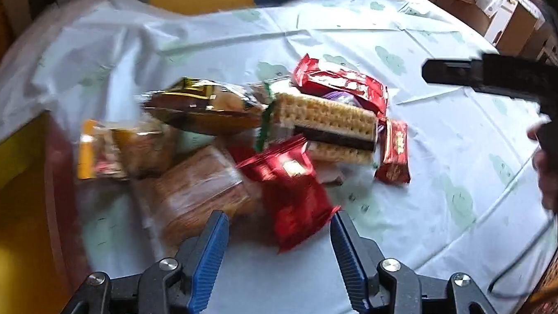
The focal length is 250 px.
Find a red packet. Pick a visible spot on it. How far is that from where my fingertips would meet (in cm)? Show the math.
Where the fingertips would meet: at (278, 214), depth ~ 13.1 cm
Red packet: at (297, 203), depth ~ 17.1 cm
Ahead = object depth - fingertip depth = 17.1 - 13.1 = 4.0 cm
Right of the fingertips ~ 1.3 cm
Down from the fingertips ~ 0.3 cm
Straight-line distance = sqrt(ahead**2 + right**2 + down**2) = sqrt(4.0**2 + 1.3**2 + 0.3**2) = 4.2 cm
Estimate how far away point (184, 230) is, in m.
0.158
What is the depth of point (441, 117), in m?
0.286
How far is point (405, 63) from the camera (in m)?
0.348
